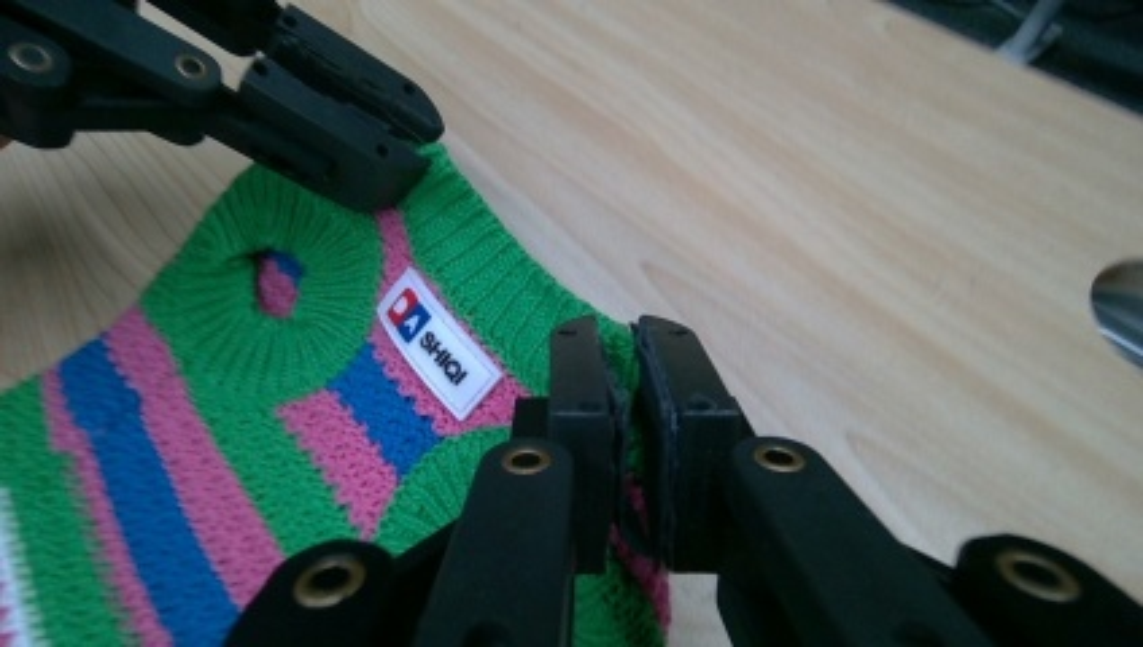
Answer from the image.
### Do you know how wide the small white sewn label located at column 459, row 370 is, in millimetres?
15 mm

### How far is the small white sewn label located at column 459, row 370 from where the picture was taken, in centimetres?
12.7 cm

